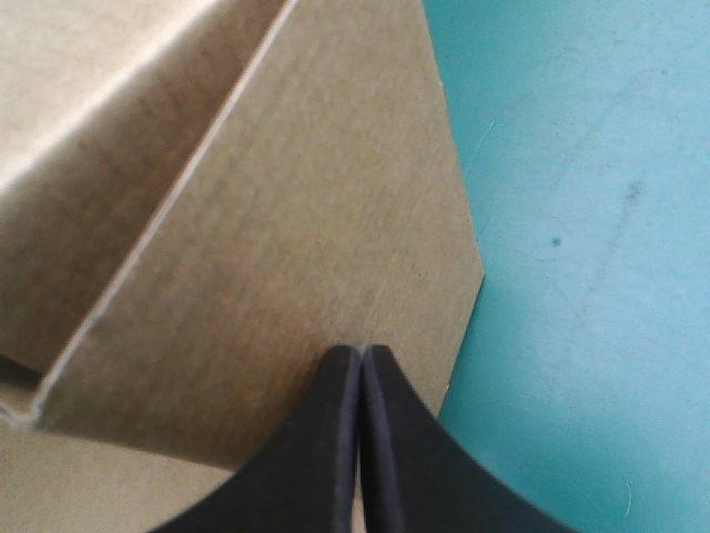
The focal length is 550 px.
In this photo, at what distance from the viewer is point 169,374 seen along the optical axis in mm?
79

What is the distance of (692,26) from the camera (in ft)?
0.812

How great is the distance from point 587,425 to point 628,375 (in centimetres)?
2.5

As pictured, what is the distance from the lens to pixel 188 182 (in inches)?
2.82

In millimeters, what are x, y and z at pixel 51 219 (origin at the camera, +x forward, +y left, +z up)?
(64, 35, 2)

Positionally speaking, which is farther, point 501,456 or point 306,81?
point 501,456

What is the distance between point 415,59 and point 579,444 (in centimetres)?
17.1

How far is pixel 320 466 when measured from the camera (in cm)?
7.4

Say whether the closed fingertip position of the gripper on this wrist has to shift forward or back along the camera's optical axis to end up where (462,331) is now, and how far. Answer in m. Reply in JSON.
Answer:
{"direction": "forward", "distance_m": 0.112}

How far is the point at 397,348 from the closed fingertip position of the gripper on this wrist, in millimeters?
40

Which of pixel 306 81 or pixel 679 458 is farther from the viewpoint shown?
pixel 679 458

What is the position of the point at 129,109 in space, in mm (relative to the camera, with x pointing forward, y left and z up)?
(67, 27, 16)

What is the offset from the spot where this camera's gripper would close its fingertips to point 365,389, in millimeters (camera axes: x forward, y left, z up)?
(-23, -1, 5)

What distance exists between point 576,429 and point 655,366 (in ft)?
0.126

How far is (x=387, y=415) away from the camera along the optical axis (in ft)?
0.291

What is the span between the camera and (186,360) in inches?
3.20

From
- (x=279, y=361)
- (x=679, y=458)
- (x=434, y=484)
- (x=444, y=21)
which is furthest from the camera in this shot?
(x=444, y=21)

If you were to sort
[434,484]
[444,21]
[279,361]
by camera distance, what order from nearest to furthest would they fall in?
1. [434,484]
2. [279,361]
3. [444,21]

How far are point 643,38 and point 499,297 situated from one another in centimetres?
13.7

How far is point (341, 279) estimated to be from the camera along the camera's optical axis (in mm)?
115

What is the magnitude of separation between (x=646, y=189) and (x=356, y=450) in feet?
0.624

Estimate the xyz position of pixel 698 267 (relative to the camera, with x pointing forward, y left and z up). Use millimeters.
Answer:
(217, -135, -10)

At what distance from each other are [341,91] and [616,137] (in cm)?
19.3

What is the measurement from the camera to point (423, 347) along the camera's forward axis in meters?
0.186

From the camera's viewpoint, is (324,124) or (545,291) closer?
(324,124)

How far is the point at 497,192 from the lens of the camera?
0.257 meters

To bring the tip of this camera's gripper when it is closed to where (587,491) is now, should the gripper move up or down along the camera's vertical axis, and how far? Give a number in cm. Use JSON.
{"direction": "down", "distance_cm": 6.2}
